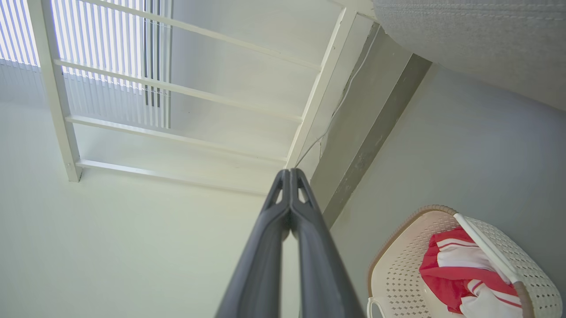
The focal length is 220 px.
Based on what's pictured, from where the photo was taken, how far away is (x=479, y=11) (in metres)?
0.171

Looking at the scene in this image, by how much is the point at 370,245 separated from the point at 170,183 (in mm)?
823

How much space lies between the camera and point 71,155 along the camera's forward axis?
30.77 inches

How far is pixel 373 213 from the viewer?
66.8 cm

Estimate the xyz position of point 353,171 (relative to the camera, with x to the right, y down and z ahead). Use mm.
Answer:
(262, 47, 802)

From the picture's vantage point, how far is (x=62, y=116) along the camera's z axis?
0.701 meters

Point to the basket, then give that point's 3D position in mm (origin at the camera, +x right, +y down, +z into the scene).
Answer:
(397,264), at (271, 251, 502)

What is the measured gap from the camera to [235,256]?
0.985m

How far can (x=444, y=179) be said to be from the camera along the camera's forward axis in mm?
475

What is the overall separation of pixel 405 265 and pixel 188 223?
82.8cm

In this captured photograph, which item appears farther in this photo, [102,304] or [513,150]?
[102,304]

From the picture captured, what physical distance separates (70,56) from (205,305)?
105.7 centimetres

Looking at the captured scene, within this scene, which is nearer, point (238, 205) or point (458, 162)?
point (458, 162)

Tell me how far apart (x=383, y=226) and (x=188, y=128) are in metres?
0.824

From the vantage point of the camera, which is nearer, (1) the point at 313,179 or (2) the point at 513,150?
(2) the point at 513,150

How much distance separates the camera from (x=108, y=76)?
0.702 metres

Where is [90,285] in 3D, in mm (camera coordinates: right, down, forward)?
(-737, 491, 791)

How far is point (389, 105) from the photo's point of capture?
675mm
